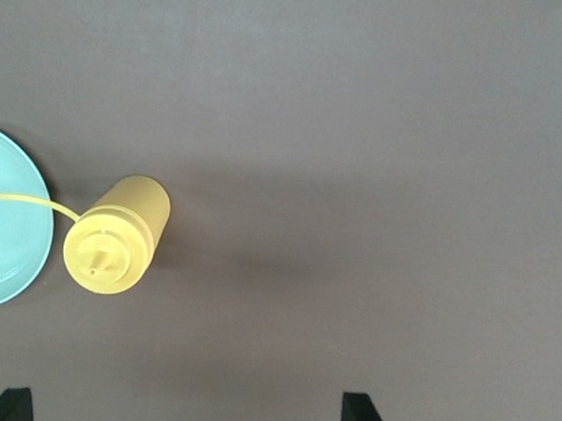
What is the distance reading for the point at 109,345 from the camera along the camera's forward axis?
0.559m

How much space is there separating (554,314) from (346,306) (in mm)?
234

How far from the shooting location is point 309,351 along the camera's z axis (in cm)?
58.6

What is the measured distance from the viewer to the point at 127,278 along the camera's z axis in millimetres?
371

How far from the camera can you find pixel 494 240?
1.902ft

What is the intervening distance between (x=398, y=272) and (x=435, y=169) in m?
0.115

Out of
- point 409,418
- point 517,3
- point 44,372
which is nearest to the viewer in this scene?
point 517,3

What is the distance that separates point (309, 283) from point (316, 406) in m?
0.152

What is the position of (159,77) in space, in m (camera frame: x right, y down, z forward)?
(-0.119, -0.129, 0.499)

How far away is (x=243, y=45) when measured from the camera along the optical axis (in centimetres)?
50.2

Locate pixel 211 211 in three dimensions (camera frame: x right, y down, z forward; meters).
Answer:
(-0.072, 0.001, 0.536)

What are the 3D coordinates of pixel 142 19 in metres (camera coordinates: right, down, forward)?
(-0.131, -0.181, 0.485)

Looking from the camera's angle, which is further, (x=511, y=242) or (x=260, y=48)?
(x=511, y=242)

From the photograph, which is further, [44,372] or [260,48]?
[44,372]

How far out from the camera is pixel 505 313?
0.602 m

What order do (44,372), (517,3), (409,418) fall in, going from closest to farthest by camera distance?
(517,3)
(44,372)
(409,418)

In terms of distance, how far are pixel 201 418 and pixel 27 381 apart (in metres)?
0.200

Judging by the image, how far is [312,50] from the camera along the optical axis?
511 mm

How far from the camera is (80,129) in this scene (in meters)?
0.502

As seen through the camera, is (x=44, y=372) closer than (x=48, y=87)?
No

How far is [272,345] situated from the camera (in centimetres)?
58.0

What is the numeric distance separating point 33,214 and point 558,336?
23.08 inches

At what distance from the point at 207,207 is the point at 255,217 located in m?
0.050
